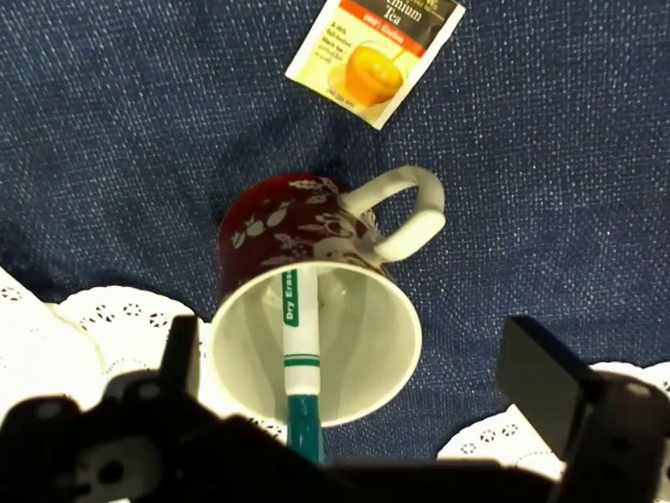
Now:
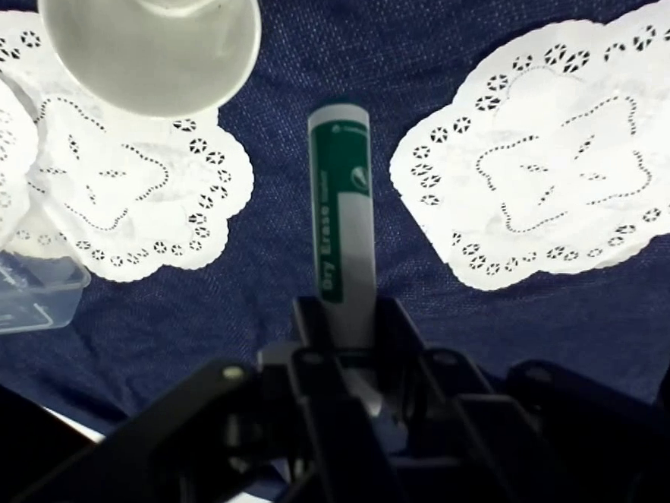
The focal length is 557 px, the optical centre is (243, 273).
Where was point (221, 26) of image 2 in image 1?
[354, 347]
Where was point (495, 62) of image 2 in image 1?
hidden
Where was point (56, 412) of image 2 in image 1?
out of view
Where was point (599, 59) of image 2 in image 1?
hidden
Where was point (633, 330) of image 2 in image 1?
out of view
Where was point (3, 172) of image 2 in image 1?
hidden
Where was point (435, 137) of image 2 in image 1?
[485, 438]
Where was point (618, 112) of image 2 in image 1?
hidden
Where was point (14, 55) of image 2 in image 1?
[108, 319]
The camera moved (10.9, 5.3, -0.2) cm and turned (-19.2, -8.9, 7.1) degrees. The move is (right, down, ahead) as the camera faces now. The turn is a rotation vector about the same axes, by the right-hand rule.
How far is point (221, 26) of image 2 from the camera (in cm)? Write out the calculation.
Same point in image 1: (354, 347)
Lens distortion: small
Corrected for the turn = (354, 347) rotated by (19.2, 8.9, -7.1) degrees = (448, 136)
Parallax in x = 448 - 221 = 227 px
Pixels from centre = 448 - 243 = 205 px
Depth = (focal length · move right - pixels from centre · move ahead) / parallax = (557 · 10.9 - 205 · (-0.2)) / 227 = (6071.3 - (-41)) / 227 = 6112.3 / 227 = 26.9 cm
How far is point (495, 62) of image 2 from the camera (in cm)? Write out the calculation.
Same point in image 1: hidden, so can't triangulate
Estimated depth ≈ 33.7 cm
